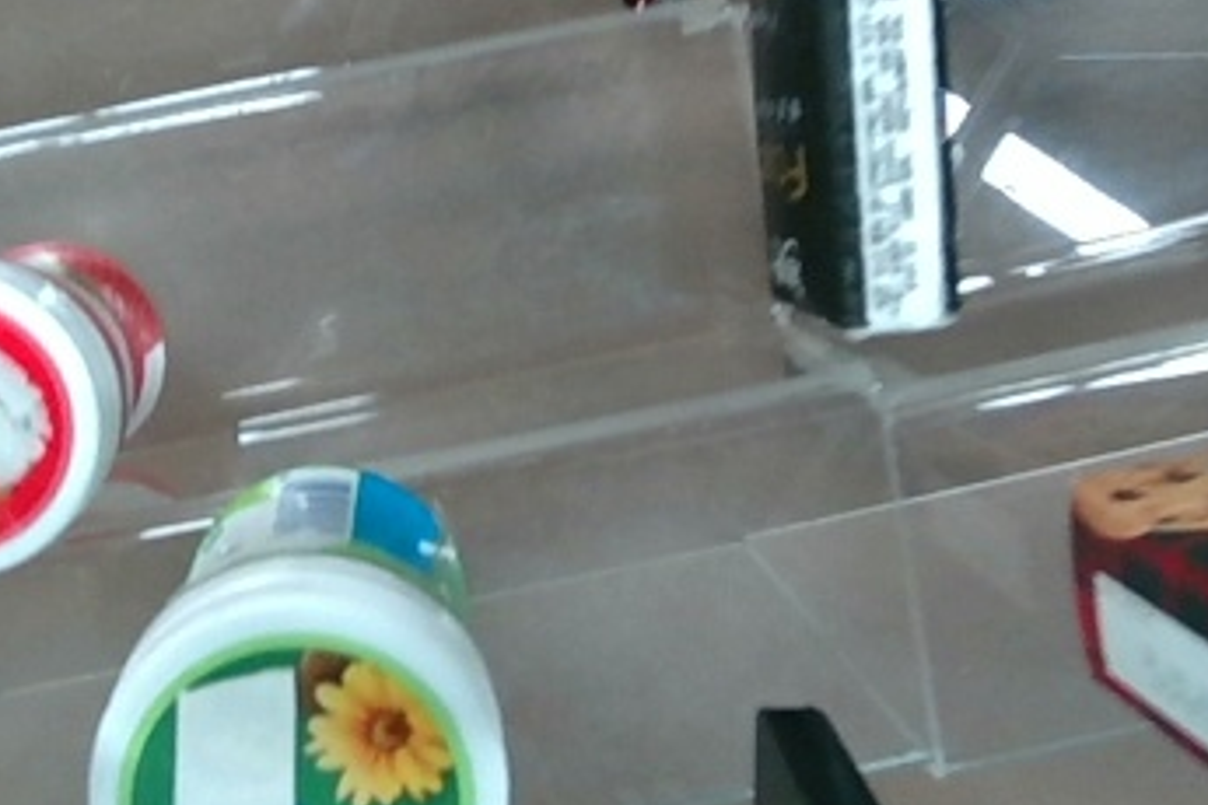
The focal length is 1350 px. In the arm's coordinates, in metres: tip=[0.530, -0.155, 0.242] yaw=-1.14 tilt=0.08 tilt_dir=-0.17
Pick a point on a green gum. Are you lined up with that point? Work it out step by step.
Green gum: pixel (295, 775)
Going straight down, the gripper lands at: (368, 670)
Error right in the image ≈ -0.009 m
Error up in the image ≈ -0.013 m
Image right, in the arm's axes = (cos(yaw), sin(yaw)) = (cos(-1.14), sin(-1.14)) = (0.418, -0.909)
Image up, in the arm's axes = (-sin(yaw), cos(yaw)) = (0.909, 0.418)
Move = error right × image right + error up × image up = -0.009 × (0.418, -0.909) + (-0.013) × (0.909, 0.418) = (-0.016, 0.003) m
Target = tip + move = (0.530, -0.155) + (-0.016, 0.003) = (0.514, -0.152) m
Distance to move = √((-0.016)² + 0.003²) = 0.016 m
Lined up (within 0.02 m)? 0.016 < 0.02, so yes
